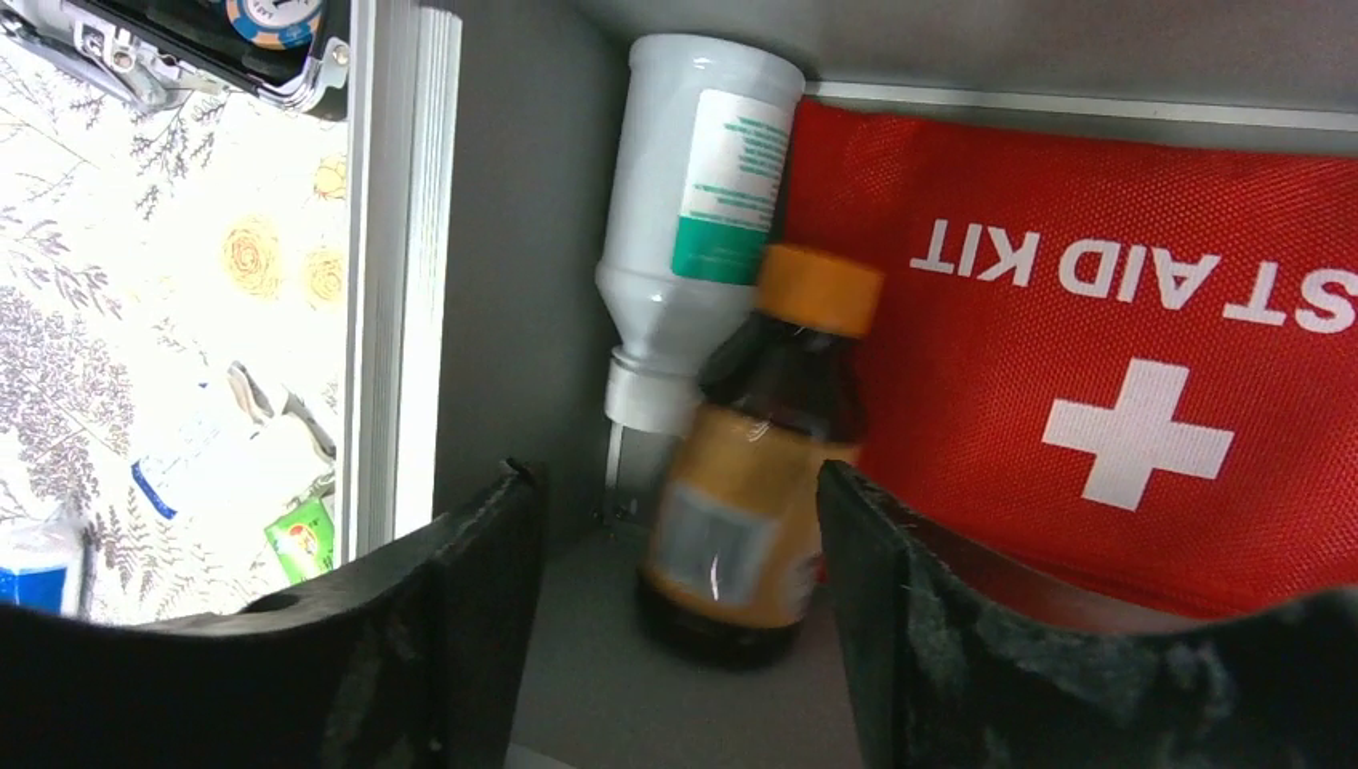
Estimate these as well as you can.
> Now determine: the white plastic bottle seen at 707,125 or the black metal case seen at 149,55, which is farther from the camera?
The black metal case.
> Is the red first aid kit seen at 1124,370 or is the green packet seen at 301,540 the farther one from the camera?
The green packet.
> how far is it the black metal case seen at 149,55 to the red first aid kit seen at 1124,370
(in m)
0.336 m.
